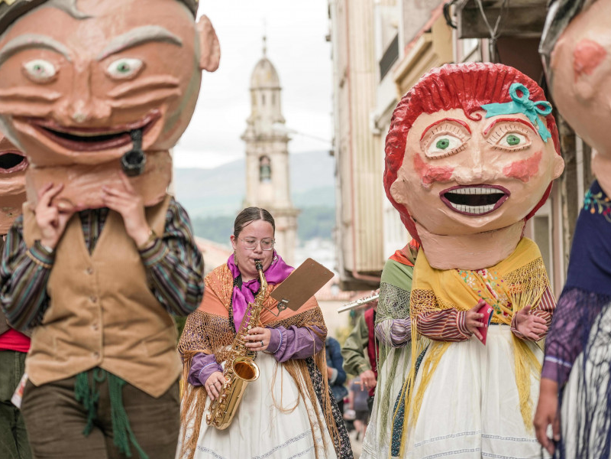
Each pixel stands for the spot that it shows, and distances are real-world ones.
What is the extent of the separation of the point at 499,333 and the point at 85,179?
235cm

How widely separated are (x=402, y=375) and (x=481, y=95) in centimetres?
159

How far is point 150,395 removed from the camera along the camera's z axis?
4340 millimetres

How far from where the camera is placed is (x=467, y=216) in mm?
5666

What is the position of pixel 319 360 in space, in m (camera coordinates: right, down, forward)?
(0.09, 0.79, 6.76)

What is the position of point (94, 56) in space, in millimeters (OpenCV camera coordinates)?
(-787, -642, 4163)

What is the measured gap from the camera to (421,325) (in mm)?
5750

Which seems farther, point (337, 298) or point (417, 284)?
point (337, 298)

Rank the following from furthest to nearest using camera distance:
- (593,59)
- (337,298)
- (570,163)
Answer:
(337,298)
(570,163)
(593,59)

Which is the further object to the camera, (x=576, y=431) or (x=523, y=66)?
(x=523, y=66)

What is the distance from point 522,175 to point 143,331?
2201mm

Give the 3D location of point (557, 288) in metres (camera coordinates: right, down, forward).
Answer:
(2.53, 0.60, 11.28)

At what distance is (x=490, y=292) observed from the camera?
5690 mm

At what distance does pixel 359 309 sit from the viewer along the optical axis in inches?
402

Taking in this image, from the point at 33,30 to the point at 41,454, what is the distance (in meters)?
1.61

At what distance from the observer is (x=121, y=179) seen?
4.37 m

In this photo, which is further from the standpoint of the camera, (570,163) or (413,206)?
(570,163)

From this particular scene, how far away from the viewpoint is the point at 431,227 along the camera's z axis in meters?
5.88

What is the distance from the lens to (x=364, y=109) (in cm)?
2465

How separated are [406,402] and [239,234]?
1.51 meters

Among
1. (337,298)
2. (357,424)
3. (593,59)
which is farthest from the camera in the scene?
(337,298)

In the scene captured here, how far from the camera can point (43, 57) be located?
164 inches

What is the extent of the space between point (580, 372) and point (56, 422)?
199 cm
